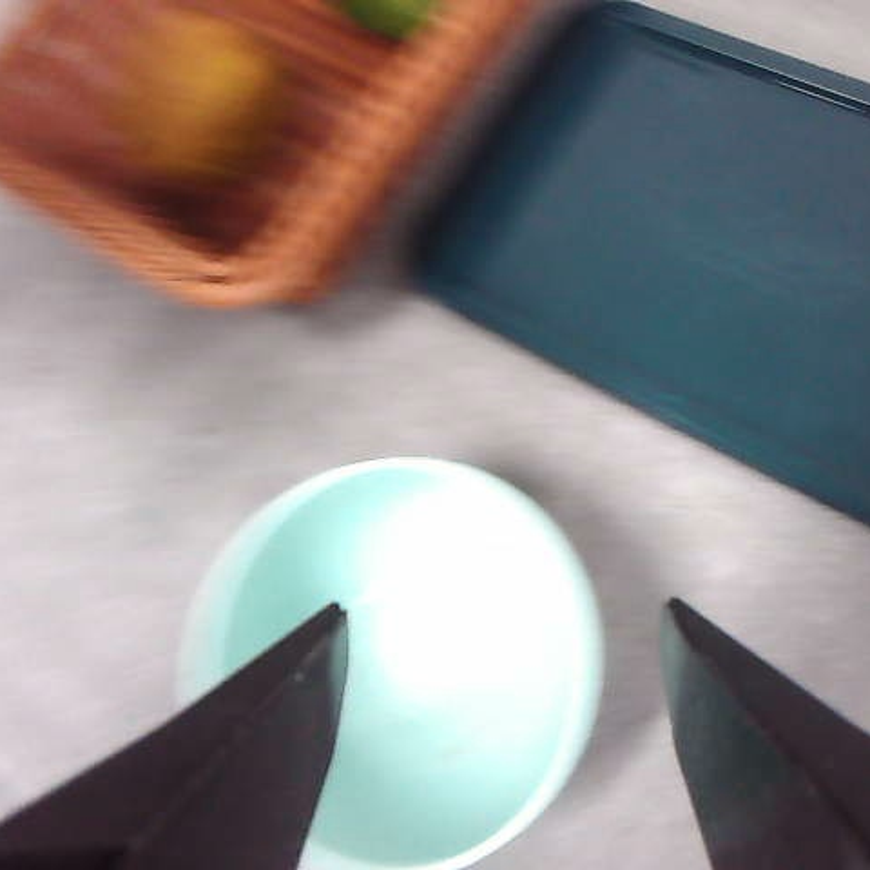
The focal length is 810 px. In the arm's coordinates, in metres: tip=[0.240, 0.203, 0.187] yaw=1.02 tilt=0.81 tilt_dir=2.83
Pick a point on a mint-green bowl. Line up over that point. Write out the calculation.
Mint-green bowl: pixel (392, 662)
Going straight down, the gripper lands at: (619, 719)
Offset right in the image: about -0.079 m
Offset up in the image: about 0.020 m
Image right, in the arm's axes = (cos(yaw), sin(yaw)) = (cos(1.02), sin(1.02)) = (0.523, 0.852)
Image up, in the arm's axes = (-sin(yaw), cos(yaw)) = (-0.852, 0.523)
Move = offset right * image right + offset up * image up = -0.079 * (0.523, 0.852) + 0.020 * (-0.852, 0.523) = (-0.058, -0.057) m
New position = tip + move = (0.240, 0.203) + (-0.058, -0.057) = (0.182, 0.146) m
Length of the move = sqrt((-0.058)^2 + (-0.057)^2) = 0.081 m
Lined up before the move (within 0.02 m)? 0.081 >= 0.02, so no
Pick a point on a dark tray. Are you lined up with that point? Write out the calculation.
Dark tray: pixel (776, 272)
Going straight down, the gripper lands at: (619, 719)
Offset right in the image: about 0.067 m
Offset up in the image: about 0.158 m
Image right, in the arm's axes = (cos(yaw), sin(yaw)) = (cos(1.02), sin(1.02)) = (0.523, 0.852)
Image up, in the arm's axes = (-sin(yaw), cos(yaw)) = (-0.852, 0.523)
Move = offset right * image right + offset up * image up = 0.067 * (0.523, 0.852) + 0.158 * (-0.852, 0.523) = (-0.100, 0.140) m
New position = tip + move = (0.240, 0.203) + (-0.100, 0.140) = (0.140, 0.343) m
Length of the move = sqrt((-0.100)^2 + 0.140^2) = 0.172 m
Lined up (within 0.02 m)? 0.172 >= 0.02, so no
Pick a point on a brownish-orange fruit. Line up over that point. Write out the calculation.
Brownish-orange fruit: pixel (198, 93)
Going straight down, the gripper lands at: (619, 719)
Offset right in the image: about -0.146 m
Offset up in the image: about 0.228 m
Image right, in the arm's axes = (cos(yaw), sin(yaw)) = (cos(1.02), sin(1.02)) = (0.523, 0.852)
Image up, in the arm's axes = (-sin(yaw), cos(yaw)) = (-0.852, 0.523)
Move = offset right * image right + offset up * image up = -0.146 * (0.523, 0.852) + 0.228 * (-0.852, 0.523) = (-0.271, -0.005) m
New position = tip + move = (0.240, 0.203) + (-0.271, -0.005) = (-0.031, 0.198) m
Length of the move = sqrt((-0.271)^2 + (-0.005)^2) = 0.271 m
Lined up before the move (within 0.02 m)? 0.271 >= 0.02, so no
